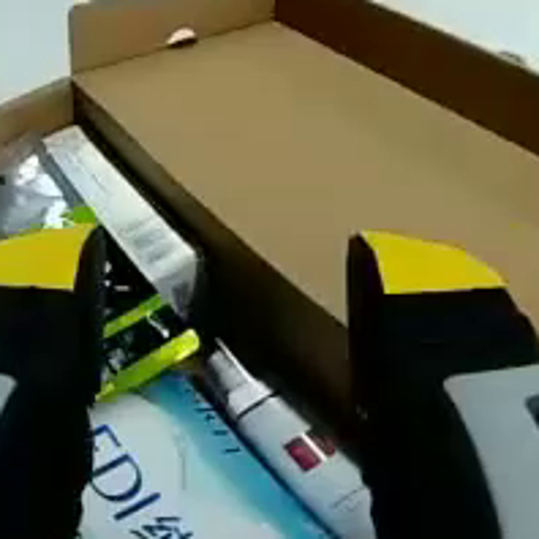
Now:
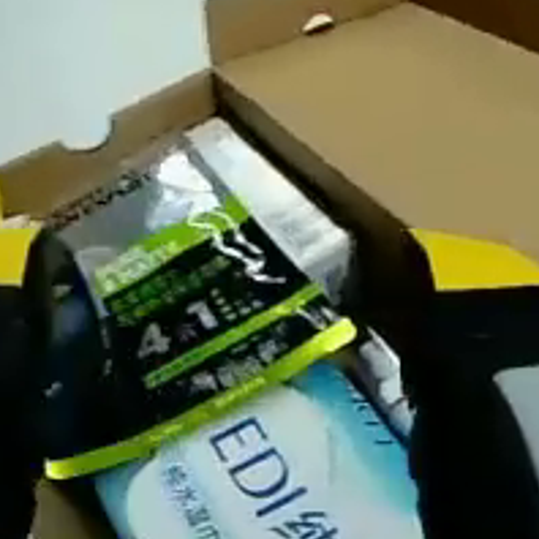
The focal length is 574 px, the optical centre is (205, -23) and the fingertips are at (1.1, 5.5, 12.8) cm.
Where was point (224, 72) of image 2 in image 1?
[83, 82]
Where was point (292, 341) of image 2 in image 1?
[140, 350]
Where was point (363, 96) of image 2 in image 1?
[218, 113]
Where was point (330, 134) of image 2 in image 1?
[181, 151]
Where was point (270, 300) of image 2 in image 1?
[120, 309]
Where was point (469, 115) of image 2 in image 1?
[321, 142]
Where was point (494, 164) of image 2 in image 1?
[341, 193]
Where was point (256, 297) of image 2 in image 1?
[108, 305]
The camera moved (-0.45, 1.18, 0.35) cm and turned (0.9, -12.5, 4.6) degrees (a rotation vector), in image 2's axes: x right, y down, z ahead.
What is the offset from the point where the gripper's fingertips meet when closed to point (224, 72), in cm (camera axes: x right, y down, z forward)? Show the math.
Same point in image 1: (83, 82)
Lens distortion: too large to triangulate
Depth by eye ≈ 30.1 cm
Right of the camera = (x - centre x) * depth / focal length = (224 - 205) * 30.1 / 574 = 1.0 cm
Down from the camera = (y - centre y) * depth / focal length = (72 - (-23)) * 30.1 / 574 = 5.0 cm
Offset = (right, down, depth) - fingertips = (1.0, 5.0, 30.1) - (1.1, 5.5, 12.8) = (-0.1, -0.5, 17.3) cm
Would the fingertips close on that exact spot? no
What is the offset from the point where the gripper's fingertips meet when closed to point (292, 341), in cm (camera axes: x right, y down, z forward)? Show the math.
Same point in image 1: (140, 350)
Lens distortion: too large to triangulate
Depth by eye ≈ 16.2 cm
Right of the camera ≈ 2.9 cm
Down from the camera ≈ 12.2 cm
Offset = (right, down, depth) - fingertips = (2.9, 12.2, 16.2) - (1.1, 5.5, 12.8) = (1.8, 6.7, 3.4) cm
Would the fingertips close on that exact spot? no
